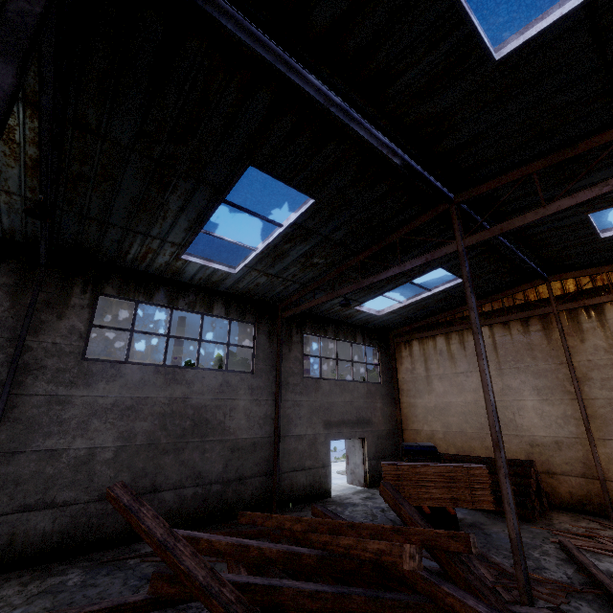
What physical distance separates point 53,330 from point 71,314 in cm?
61

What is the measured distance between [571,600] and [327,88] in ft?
34.6

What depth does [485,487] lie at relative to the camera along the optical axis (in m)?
7.86

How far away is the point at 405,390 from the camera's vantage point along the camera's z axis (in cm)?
1697

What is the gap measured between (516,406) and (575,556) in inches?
253

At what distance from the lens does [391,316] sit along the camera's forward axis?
16.0m

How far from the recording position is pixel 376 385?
1648 cm

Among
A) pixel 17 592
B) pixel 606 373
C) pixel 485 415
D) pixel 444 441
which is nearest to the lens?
pixel 17 592

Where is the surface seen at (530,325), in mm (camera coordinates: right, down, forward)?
(9520, 795, 13047)

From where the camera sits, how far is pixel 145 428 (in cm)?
925

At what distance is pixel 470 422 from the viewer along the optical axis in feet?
46.2

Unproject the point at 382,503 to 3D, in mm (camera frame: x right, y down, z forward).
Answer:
(2993, 7736, 12047)

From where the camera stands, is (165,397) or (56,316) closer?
(56,316)

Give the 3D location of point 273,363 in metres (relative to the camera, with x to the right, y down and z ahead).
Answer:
(-1.37, 2.36, 12.70)

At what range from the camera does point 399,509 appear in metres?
5.64

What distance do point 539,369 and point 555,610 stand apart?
935 centimetres

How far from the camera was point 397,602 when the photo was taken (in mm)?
3947

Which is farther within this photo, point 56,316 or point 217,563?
point 56,316

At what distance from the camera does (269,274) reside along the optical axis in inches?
437

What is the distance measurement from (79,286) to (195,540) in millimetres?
7672

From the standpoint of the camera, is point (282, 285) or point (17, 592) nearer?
point (17, 592)

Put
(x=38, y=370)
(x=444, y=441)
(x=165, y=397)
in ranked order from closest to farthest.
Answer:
(x=38, y=370) < (x=165, y=397) < (x=444, y=441)

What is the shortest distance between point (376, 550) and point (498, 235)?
659cm
